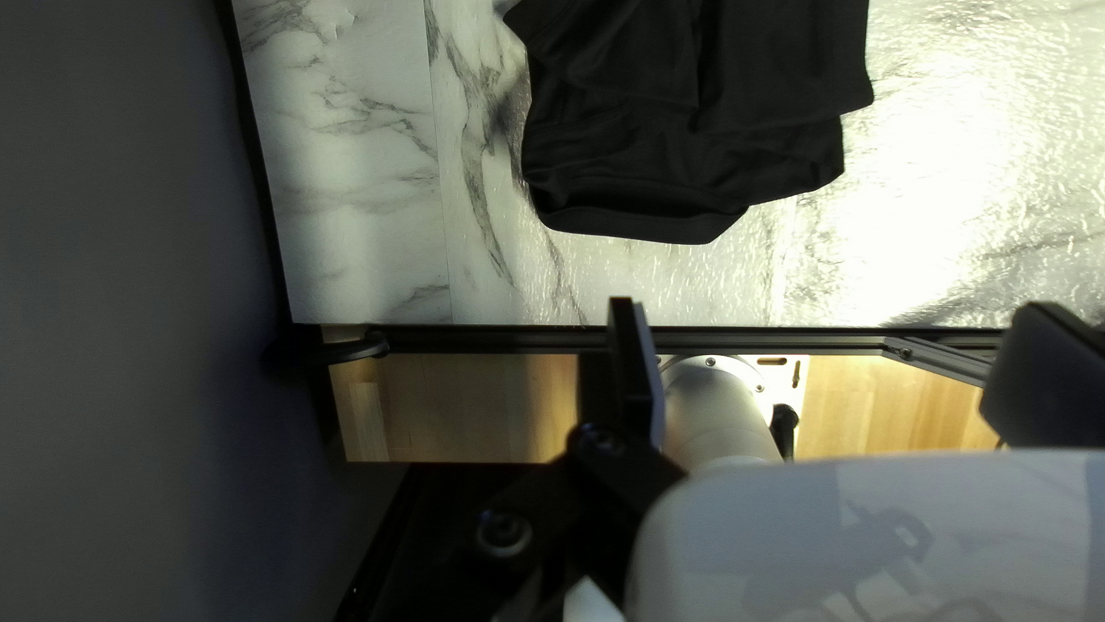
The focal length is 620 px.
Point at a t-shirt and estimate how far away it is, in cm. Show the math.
Location: (696, 91)
Edge pixels: (526, 122), (839, 122)
Apparent span = 839 - 526 = 313 px
Real span ≈ 24.8 cm
Depth = focal length * real span / apparent span = 620 * 24.8 / 313 = 49.1 cm
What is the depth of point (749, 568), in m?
0.066
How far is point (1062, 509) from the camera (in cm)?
7.0
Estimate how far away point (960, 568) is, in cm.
6.3
